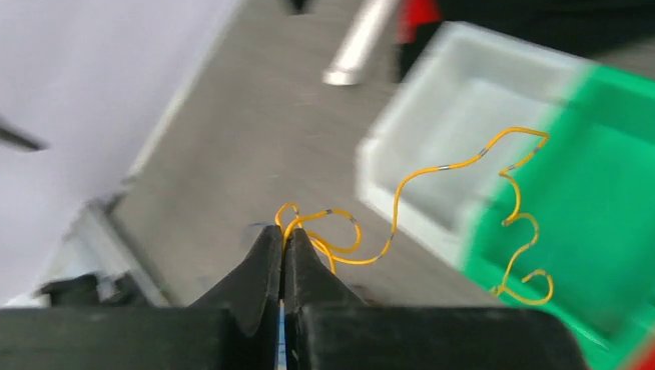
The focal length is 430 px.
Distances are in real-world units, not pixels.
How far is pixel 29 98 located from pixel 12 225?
0.23 m

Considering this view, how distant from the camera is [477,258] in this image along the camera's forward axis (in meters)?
0.35

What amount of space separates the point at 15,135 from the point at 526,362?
0.29 metres

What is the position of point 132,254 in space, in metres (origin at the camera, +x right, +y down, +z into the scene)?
(-0.304, 0.109, 0.652)

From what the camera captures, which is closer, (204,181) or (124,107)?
(204,181)

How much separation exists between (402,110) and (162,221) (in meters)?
0.41

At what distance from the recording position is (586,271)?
35.2 cm

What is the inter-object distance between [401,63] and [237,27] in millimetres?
326

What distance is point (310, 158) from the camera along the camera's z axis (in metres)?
0.53

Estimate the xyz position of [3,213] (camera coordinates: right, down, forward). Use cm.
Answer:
(-54.0, 4.8, 67.4)

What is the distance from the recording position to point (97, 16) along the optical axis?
64.8 cm

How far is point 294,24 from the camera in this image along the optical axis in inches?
24.25

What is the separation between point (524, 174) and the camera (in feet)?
1.06

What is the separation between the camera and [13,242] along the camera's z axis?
705mm

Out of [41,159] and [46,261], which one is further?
[46,261]

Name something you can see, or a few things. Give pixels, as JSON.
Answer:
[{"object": "yellow cable", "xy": [444, 168]}]

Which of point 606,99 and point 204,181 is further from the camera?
point 204,181

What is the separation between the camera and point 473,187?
416mm
